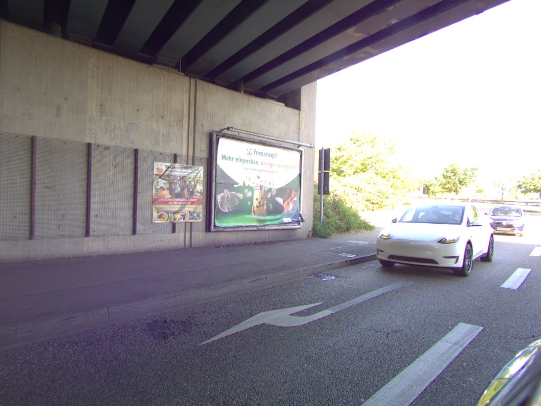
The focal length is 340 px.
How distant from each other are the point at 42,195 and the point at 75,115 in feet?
5.78

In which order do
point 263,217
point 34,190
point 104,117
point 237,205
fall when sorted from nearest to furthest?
point 34,190
point 104,117
point 237,205
point 263,217

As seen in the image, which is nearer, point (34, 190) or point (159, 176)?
point (34, 190)

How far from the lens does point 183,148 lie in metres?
8.78

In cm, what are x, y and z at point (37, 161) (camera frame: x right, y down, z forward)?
(-469, -79, 641)

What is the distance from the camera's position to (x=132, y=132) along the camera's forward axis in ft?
25.5

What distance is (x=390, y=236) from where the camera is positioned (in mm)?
8541

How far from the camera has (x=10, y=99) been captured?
6.10m

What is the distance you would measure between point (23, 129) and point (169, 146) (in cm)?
317

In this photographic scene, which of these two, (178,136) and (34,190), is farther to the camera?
(178,136)

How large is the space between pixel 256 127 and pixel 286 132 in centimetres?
138

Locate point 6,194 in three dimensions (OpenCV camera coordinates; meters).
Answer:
(-5.06, -0.16, 6.08)

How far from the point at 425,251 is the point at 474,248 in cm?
118

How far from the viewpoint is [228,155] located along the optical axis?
31.8 ft

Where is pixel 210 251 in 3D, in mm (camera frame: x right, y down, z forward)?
(-1525, 1183, 8477)

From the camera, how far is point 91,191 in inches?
283

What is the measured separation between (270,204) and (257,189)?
0.72 meters

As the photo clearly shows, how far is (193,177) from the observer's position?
29.4ft

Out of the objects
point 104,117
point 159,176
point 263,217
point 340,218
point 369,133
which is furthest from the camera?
point 369,133

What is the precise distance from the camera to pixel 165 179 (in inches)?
331

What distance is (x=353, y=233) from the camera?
14237mm

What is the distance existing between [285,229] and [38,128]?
302 inches

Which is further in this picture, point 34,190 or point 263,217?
point 263,217
